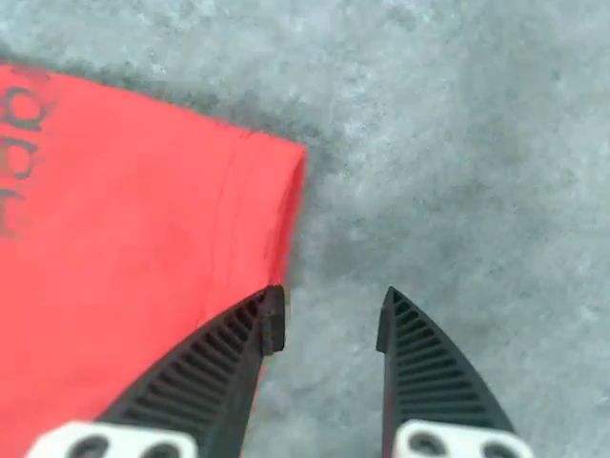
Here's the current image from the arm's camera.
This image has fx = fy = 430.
How far is the point at (524,119) from me, looking through this camera in centimetres? Tell me briefly.
Answer: It's 17.1 centimetres away.
How far is the point at (414,253) from me, looking through this camera in centimetres? Tell me briefly.
Answer: It's 16.8 centimetres away.
How far is the point at (340,119) from me, looking through this camera in centimetres? Tell me briefly.
Answer: It's 16.3 centimetres away.
How far is the point at (184,403) from me, looking through this camera in centimetres? Tell me briefly.
Answer: It's 8.4 centimetres away.
How far is the point at (123,31) from me, looking through this camera in centimetres? Tell me briefly.
Answer: It's 15.4 centimetres away.
